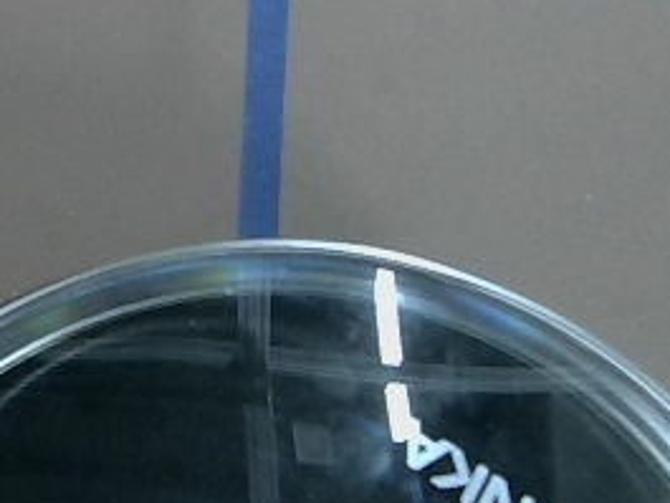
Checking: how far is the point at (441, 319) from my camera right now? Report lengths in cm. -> The camera is 22.5 cm from the point at (441, 319).
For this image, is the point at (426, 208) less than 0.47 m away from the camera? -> Yes.
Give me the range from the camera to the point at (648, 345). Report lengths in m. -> That's 0.302 m.
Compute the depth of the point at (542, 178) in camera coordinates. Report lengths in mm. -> Close to 300 mm.
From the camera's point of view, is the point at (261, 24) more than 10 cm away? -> Yes.
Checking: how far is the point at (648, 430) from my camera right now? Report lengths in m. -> Close to 0.223 m.
